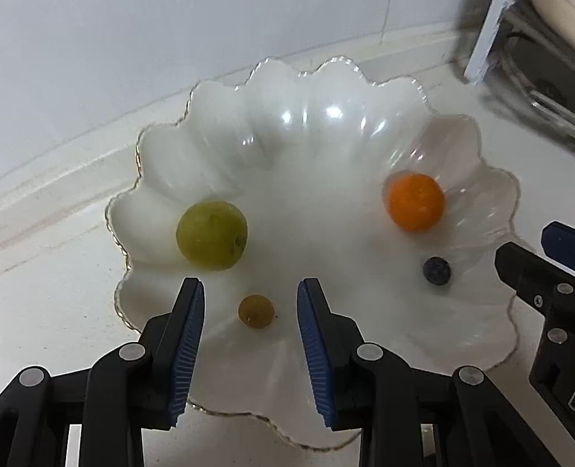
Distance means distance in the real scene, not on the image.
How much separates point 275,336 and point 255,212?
0.099 m

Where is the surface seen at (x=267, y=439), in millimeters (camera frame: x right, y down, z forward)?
(-9, 138, 201)

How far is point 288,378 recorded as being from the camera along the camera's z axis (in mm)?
204

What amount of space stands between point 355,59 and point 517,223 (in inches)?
9.14

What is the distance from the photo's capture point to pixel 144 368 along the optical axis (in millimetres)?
75

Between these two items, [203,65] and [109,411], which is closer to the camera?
[109,411]

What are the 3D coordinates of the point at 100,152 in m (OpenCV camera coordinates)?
(-0.153, -0.065, 0.247)

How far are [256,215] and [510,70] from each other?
0.351 metres

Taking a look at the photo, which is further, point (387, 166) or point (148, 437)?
point (387, 166)

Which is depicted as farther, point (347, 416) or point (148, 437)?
point (148, 437)

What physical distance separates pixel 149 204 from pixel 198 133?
70 mm

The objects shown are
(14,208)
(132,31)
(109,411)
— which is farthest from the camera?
(14,208)

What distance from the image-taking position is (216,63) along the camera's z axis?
25.1 centimetres

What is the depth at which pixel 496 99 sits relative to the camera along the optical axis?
1.216 ft

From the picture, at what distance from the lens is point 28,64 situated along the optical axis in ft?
0.521

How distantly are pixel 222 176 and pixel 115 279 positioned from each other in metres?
0.120

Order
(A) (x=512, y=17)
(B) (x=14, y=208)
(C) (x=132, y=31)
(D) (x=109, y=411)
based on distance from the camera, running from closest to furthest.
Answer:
(D) (x=109, y=411)
(C) (x=132, y=31)
(B) (x=14, y=208)
(A) (x=512, y=17)

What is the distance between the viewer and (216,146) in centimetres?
26.3

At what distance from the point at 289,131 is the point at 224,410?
22.2 centimetres

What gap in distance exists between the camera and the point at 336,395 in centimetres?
7.4

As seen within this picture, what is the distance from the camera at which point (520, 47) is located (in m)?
0.376

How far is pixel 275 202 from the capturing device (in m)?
0.275

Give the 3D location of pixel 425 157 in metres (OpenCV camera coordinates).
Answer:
(0.118, -0.061, 0.269)
